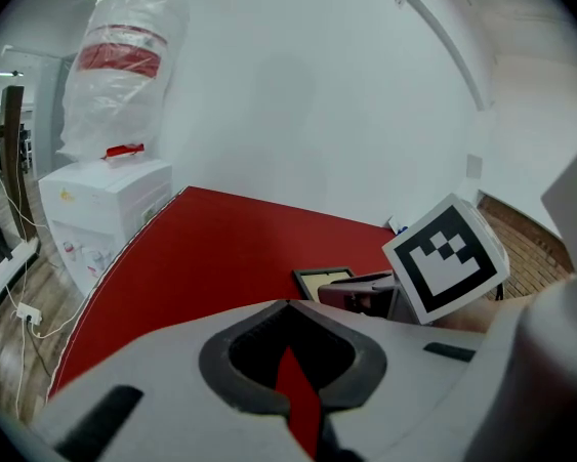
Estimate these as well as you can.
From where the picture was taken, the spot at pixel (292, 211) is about 60 centimetres away.
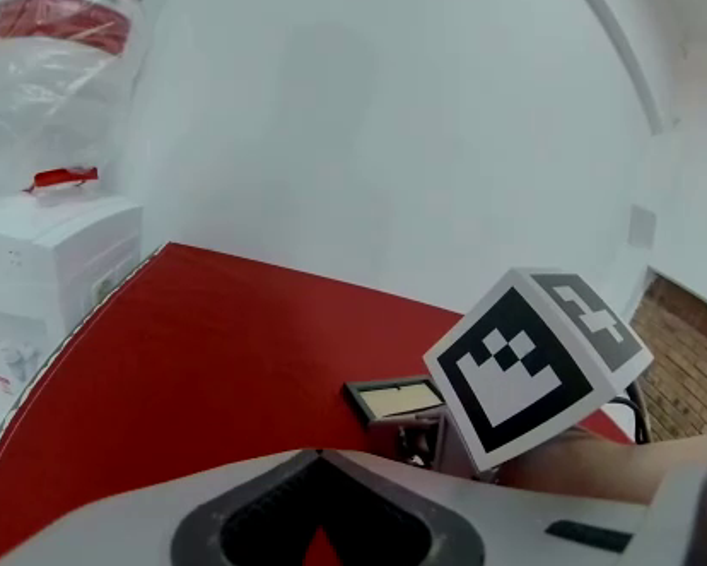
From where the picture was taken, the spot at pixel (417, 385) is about 33 centimetres away.
